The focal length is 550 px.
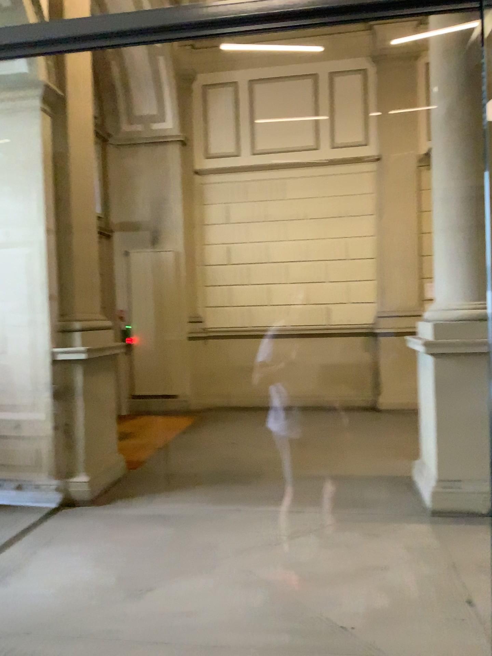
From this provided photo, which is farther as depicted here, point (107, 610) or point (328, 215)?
point (107, 610)

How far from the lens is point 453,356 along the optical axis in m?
1.38

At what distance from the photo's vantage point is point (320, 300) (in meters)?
1.42

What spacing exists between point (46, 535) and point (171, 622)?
5.11ft

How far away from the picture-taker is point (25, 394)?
4.72 meters

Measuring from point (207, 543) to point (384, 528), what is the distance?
1219mm

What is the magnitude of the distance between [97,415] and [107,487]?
664mm

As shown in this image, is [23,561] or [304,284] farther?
[23,561]

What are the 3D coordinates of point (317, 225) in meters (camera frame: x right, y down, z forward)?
(0.19, -0.26, 1.43)

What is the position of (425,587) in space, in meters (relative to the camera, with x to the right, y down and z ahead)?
(1.00, 1.46, 3.05)

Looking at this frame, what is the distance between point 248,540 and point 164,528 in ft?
2.23

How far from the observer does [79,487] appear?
4598 mm

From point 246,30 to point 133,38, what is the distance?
30 cm

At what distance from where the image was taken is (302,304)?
143cm

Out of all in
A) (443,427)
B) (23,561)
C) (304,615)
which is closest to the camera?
(443,427)

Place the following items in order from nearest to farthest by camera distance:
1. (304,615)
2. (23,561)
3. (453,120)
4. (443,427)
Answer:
(443,427)
(304,615)
(23,561)
(453,120)

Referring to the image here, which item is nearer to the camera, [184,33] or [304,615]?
[184,33]

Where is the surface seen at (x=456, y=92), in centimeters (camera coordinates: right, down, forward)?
(160, -179, 417)

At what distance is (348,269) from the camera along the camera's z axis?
4.65 ft

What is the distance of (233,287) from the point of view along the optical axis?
1442mm

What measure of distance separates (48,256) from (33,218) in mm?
343

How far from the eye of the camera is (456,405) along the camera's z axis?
140 centimetres

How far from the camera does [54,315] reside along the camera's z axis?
15.2 feet
